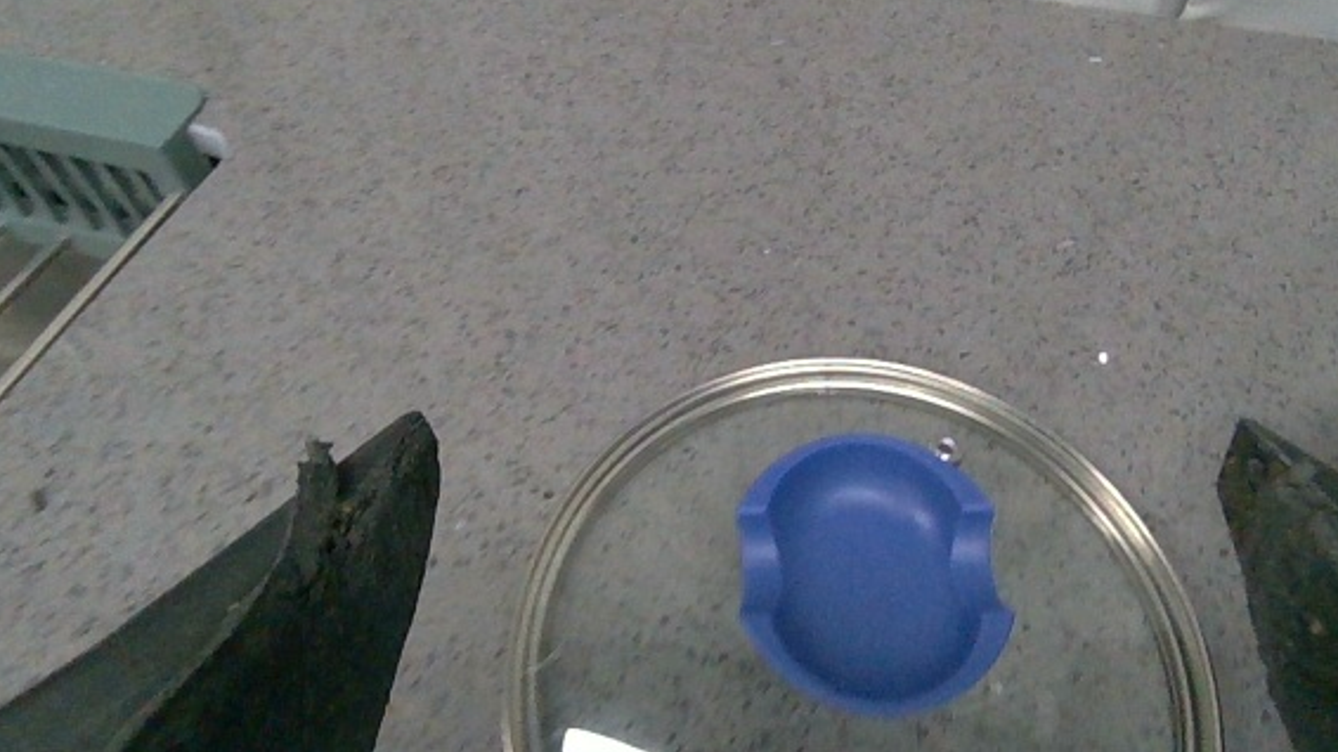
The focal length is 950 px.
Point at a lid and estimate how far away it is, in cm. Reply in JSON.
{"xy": [594, 642], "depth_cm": 23.2}
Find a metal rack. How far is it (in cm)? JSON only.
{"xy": [69, 169], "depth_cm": 38.3}
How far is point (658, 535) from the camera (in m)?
0.251
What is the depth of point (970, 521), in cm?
19.4
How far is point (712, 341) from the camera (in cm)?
29.8
